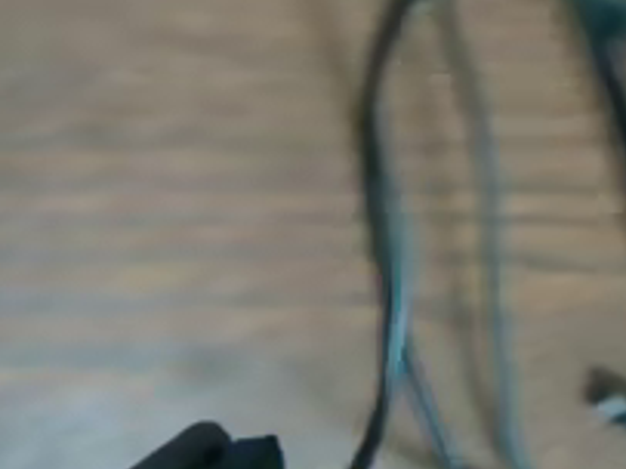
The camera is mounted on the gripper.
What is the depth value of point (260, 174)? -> 33 cm
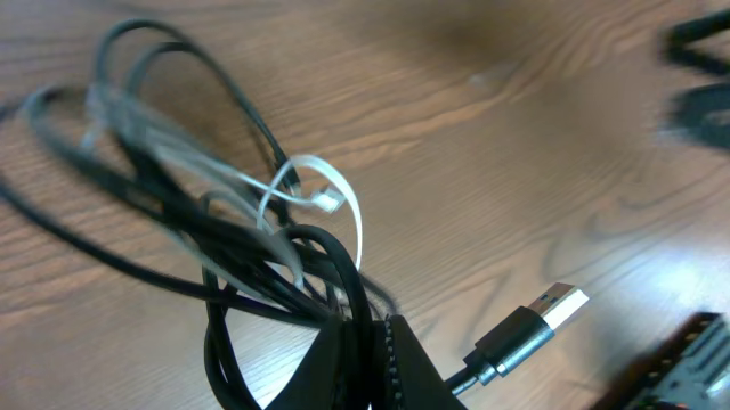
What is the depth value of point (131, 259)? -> 32 cm
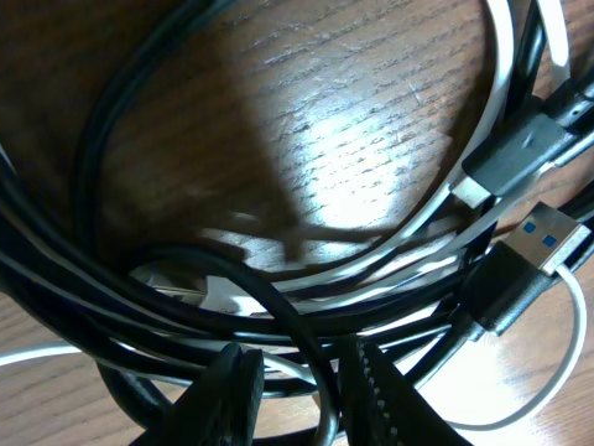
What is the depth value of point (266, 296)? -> 9 cm
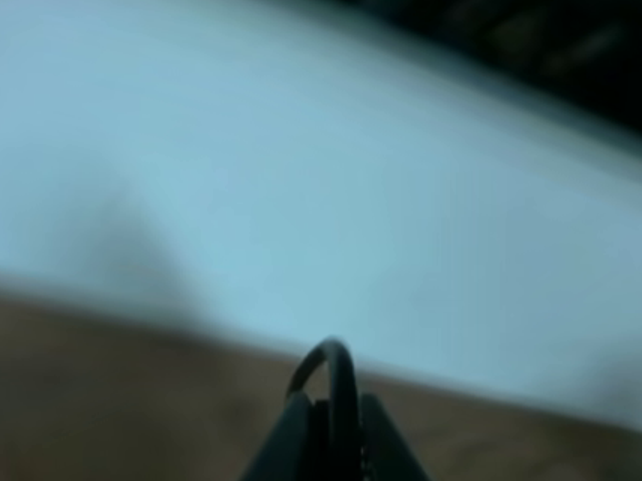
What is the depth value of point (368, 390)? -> 64 cm
